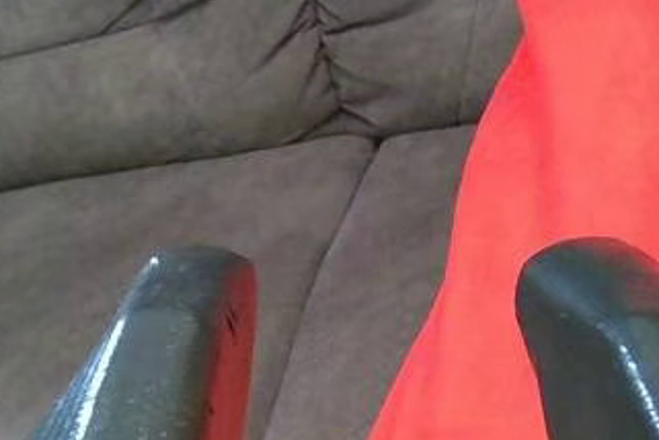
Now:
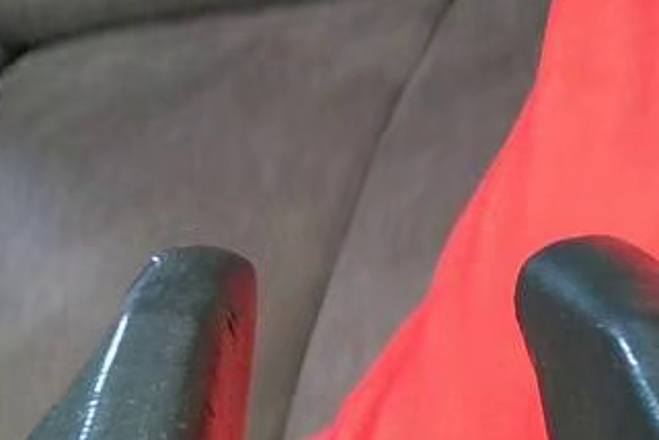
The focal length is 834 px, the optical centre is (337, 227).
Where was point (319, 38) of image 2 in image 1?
[245, 194]
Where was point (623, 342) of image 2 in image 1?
on the gripper
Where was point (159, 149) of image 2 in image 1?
[83, 317]
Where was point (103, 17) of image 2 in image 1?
[30, 173]
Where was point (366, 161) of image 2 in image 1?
[293, 326]
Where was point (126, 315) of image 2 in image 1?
on the gripper
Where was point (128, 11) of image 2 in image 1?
[55, 166]
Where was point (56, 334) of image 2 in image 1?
out of view
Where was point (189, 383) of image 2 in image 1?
on the gripper
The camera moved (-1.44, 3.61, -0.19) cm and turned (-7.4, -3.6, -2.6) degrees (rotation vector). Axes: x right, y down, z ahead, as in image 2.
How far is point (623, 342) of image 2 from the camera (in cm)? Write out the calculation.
In image 1: it moves with the camera, so can't triangulate
Depth ≈ 7.4 cm
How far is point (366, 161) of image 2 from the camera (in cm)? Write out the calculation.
In image 1: (293, 326)
Lens distortion: small
Corrected for the turn = (293, 326) rotated by (7.4, 3.6, 2.6) degrees = (344, 217)
Shift in y = 217 - 161 = 56 px
Pixels from centre = 217 - 227 = -10 px
Depth = (focal length × move down - pixels from centre × move ahead) / shift = (834 × 3.61 - (-10) × (-0.19)) / 56 = (3010.74 - 1.9) / 56 = 3008.84 / 56 = 53.7 cm
